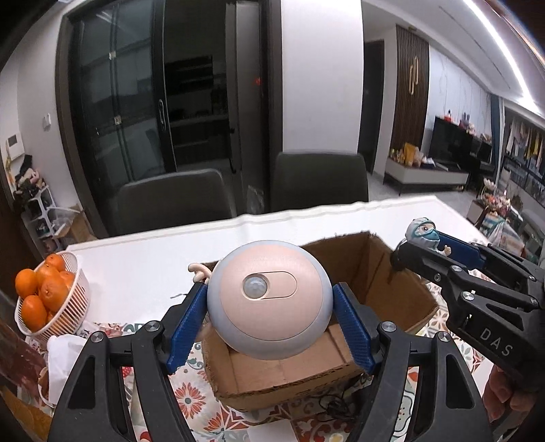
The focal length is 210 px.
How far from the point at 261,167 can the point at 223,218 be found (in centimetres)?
105.9

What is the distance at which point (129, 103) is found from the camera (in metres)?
0.933

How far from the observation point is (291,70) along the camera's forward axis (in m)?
0.980

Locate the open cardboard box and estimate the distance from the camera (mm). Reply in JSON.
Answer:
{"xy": [282, 372], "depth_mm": 243}

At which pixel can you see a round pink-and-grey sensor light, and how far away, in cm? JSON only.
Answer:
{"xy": [268, 300], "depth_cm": 9.4}

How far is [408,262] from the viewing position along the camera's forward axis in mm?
116

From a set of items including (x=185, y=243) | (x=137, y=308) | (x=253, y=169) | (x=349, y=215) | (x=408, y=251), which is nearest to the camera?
(x=408, y=251)

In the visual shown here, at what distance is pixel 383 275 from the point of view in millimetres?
254

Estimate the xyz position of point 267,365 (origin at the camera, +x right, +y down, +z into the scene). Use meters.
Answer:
(-0.003, 0.189, 0.253)

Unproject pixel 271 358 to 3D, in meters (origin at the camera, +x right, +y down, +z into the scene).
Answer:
(0.001, 0.064, 0.092)

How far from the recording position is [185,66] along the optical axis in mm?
1150

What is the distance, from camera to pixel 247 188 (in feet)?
5.451

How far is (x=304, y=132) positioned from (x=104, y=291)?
1332 millimetres

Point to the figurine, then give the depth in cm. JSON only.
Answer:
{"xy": [424, 233], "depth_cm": 11.6}

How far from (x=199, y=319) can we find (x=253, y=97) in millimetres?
1491

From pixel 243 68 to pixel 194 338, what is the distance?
5.017 feet

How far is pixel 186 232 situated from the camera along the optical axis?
0.519 m

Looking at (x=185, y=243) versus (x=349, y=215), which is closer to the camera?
(x=185, y=243)

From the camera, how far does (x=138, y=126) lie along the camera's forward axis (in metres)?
1.049

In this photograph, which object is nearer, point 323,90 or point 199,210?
point 199,210
